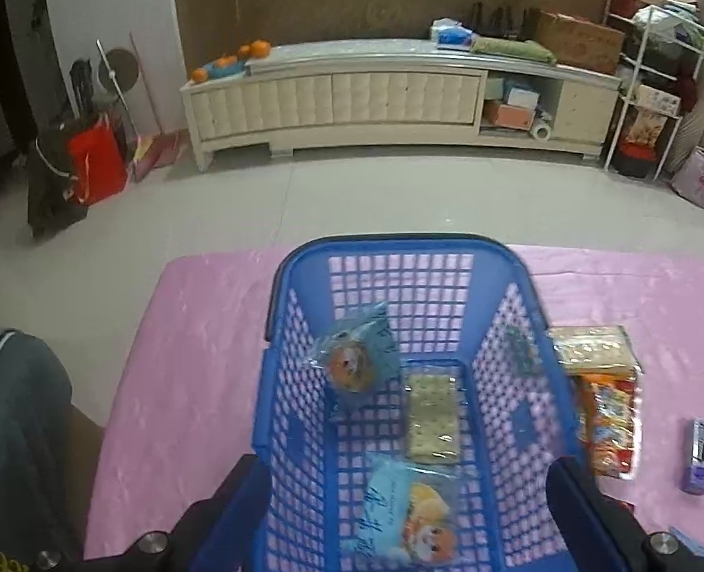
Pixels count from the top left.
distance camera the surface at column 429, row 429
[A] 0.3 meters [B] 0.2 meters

[A]

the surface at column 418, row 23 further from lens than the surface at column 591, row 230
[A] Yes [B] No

[A]

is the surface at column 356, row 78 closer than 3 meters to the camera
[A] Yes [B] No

[A]

